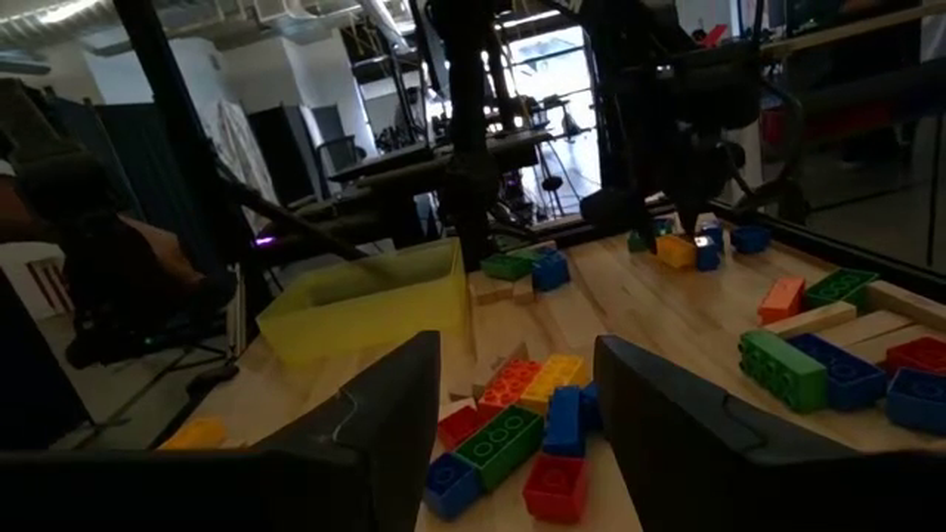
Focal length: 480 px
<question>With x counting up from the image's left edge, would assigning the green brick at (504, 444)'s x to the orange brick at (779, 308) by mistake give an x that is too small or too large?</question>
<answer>Too small</answer>
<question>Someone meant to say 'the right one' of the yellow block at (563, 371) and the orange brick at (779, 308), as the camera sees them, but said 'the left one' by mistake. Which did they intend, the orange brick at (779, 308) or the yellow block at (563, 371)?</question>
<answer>The orange brick</answer>
